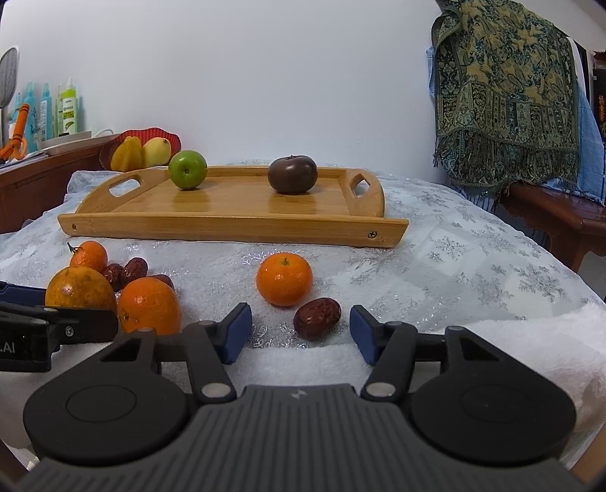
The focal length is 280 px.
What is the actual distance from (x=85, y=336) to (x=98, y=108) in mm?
939

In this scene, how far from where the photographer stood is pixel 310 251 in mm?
240

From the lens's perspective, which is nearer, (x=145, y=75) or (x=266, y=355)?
(x=266, y=355)

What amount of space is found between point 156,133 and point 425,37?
831 mm

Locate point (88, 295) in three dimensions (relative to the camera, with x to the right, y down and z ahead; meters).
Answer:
(-0.127, 0.033, 0.133)

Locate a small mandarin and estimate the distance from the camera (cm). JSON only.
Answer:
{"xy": [284, 279], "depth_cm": 17.5}

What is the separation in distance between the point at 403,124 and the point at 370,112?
10.4 cm

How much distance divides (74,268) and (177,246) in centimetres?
11.2

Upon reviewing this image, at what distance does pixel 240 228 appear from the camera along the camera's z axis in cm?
24.4

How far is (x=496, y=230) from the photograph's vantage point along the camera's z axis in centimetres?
32.7

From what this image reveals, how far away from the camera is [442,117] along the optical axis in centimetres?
66.4

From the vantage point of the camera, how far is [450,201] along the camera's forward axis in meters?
0.451

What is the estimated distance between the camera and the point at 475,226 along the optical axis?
0.329 m

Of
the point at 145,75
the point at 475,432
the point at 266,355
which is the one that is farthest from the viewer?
the point at 145,75

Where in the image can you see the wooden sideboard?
(45,166)

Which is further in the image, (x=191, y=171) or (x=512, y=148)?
(x=512, y=148)

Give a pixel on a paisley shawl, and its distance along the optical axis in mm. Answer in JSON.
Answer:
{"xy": [508, 94], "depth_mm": 564}

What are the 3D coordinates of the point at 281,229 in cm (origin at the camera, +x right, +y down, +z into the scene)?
(-1.5, -1.0, 24.3)

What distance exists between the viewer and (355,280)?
209 mm

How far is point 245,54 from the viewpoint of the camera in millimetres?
651
